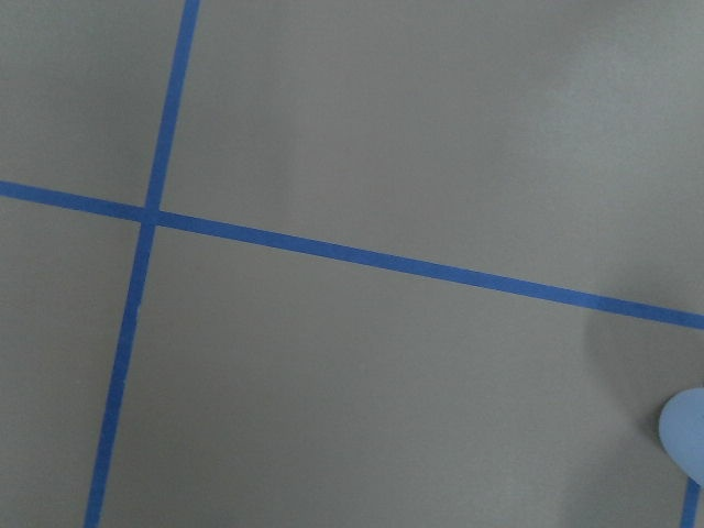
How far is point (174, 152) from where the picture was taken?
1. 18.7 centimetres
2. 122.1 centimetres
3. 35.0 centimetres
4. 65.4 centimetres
3
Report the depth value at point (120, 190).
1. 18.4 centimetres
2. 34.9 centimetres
2
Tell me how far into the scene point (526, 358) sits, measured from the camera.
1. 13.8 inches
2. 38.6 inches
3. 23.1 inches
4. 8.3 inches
1
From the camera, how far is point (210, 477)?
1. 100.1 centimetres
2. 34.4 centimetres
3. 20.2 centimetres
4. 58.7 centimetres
2
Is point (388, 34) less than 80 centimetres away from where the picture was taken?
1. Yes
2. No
1
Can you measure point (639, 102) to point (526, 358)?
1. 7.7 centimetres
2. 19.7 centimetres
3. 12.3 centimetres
2
